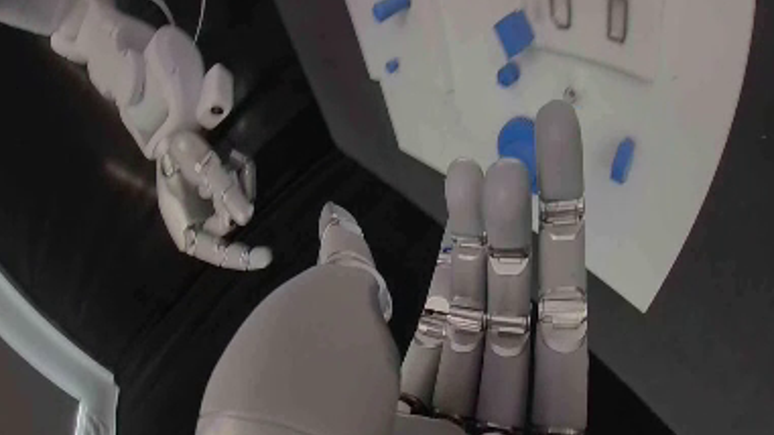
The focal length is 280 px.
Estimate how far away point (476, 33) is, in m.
0.211
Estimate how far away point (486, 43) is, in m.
0.209
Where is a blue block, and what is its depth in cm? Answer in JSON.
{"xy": [514, 29], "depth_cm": 16.0}
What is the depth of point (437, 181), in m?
0.455
